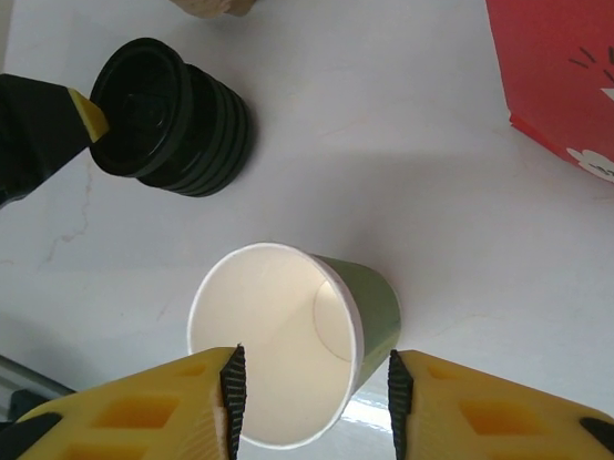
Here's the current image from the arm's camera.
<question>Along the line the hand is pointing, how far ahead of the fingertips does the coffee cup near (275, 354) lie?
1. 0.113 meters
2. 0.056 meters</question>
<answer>1</answer>
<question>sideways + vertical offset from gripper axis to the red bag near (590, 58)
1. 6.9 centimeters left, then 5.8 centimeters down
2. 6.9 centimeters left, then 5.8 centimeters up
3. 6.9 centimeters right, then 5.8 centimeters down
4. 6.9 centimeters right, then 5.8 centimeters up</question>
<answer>4</answer>
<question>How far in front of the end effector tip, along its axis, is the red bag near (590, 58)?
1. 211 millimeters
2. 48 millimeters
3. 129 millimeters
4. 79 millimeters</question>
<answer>2</answer>
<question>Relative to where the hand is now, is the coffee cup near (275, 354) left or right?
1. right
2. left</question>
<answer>2</answer>
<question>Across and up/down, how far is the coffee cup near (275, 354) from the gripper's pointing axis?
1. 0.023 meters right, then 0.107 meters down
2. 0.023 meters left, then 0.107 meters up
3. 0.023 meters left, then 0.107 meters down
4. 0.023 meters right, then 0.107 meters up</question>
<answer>3</answer>
